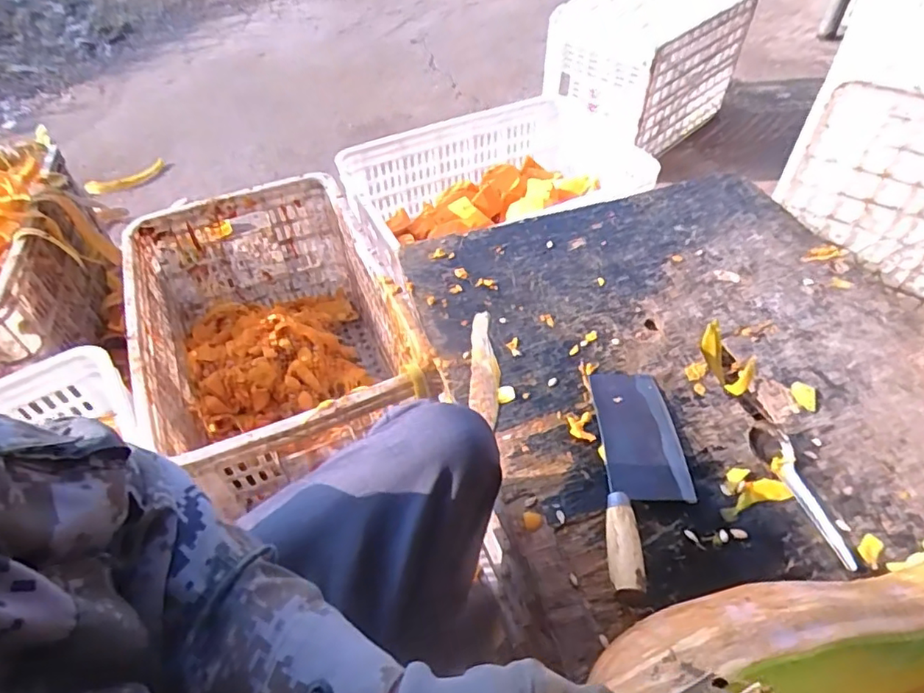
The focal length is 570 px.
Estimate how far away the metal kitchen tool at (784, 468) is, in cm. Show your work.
Edges: (749, 427), (859, 566)
True size parallel to the image plane: about 17.8 cm
Apparent size = sqrt((859 - 749)^2 + (566 - 427)^2) = 177 px
Distance from the camera = focal length * true size / apparent size = 570 * 17.8 / 177 = 57.3 cm
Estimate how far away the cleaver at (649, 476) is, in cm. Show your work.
Edges: (620, 372), (643, 593)
True size parallel to the image plane: about 22.8 cm
Apparent size = sqrt((643 - 620)^2 + (593 - 372)^2) = 222 px
Distance from the camera = focal length * true size / apparent size = 570 * 22.8 / 222 = 58.5 cm
